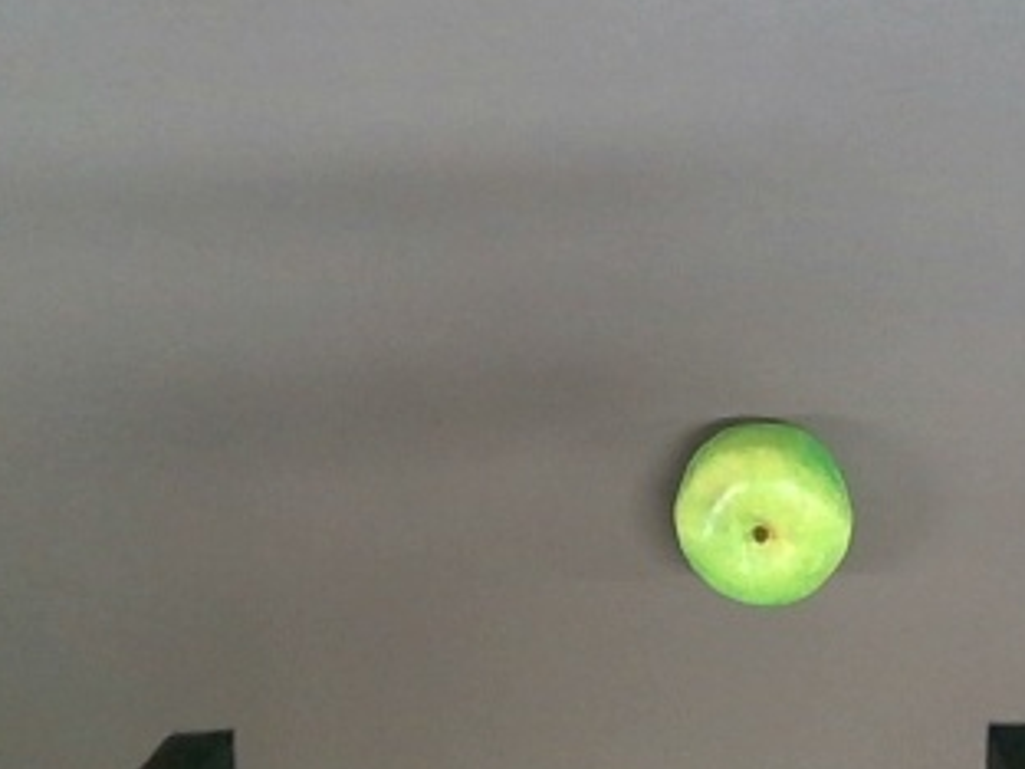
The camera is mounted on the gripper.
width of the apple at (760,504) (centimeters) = 7.9
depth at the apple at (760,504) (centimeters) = 55.9
